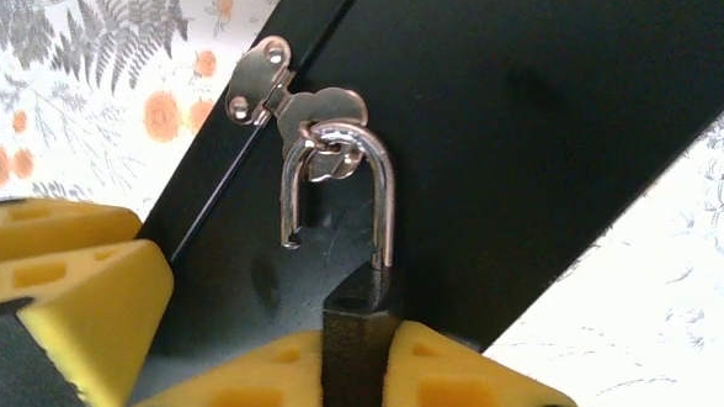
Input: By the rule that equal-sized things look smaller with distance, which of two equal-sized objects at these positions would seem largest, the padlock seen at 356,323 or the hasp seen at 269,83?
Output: The padlock.
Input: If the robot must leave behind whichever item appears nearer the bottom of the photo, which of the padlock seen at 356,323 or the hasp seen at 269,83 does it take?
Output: The hasp.
